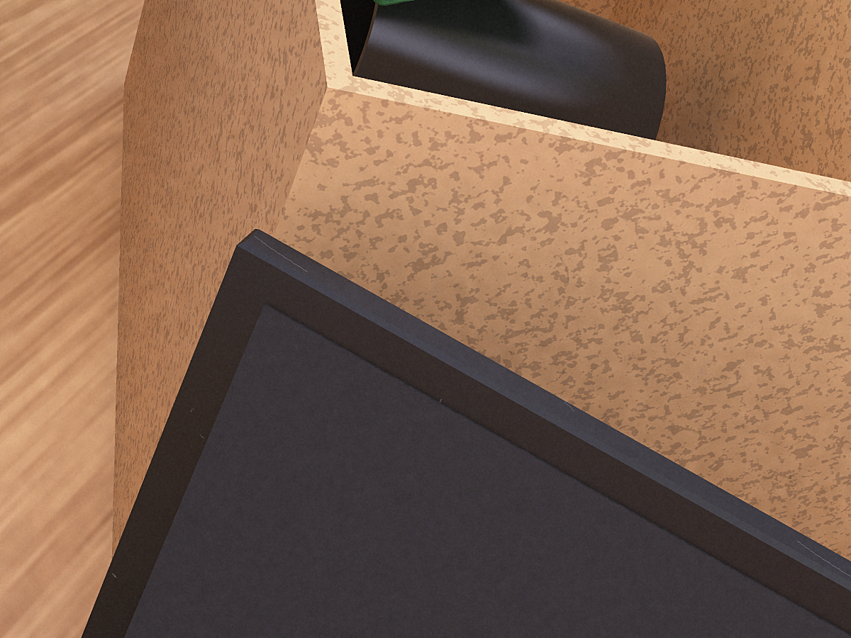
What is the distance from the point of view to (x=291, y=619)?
0.948 feet

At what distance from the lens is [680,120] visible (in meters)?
0.54

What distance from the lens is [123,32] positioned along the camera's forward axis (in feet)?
2.12

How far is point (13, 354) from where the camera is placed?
0.49 meters

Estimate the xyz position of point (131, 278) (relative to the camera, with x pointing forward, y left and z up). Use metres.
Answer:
(0.497, 0.103, 0.014)

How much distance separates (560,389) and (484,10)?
17.7cm

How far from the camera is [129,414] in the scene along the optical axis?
45.2 centimetres

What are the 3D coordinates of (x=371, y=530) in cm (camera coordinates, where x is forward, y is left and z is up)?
(27.3, 1.0, -4.1)

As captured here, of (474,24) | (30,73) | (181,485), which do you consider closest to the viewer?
(181,485)

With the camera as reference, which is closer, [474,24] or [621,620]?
[621,620]

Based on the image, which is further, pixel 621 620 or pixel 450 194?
pixel 450 194

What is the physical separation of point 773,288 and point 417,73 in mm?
175

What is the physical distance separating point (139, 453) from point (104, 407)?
6.9cm

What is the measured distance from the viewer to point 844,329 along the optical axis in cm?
33.8

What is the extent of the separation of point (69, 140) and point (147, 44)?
54mm

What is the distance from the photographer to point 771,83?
1.597 feet

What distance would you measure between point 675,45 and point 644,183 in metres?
0.28

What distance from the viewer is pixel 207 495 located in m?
0.28

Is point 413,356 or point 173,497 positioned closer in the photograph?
point 413,356

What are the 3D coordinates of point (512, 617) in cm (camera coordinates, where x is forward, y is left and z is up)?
(27.1, -1.7, -5.7)

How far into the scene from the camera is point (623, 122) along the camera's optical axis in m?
0.49

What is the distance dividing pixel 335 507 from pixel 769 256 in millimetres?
116

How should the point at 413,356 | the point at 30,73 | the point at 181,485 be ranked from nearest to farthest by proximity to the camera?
the point at 413,356, the point at 181,485, the point at 30,73
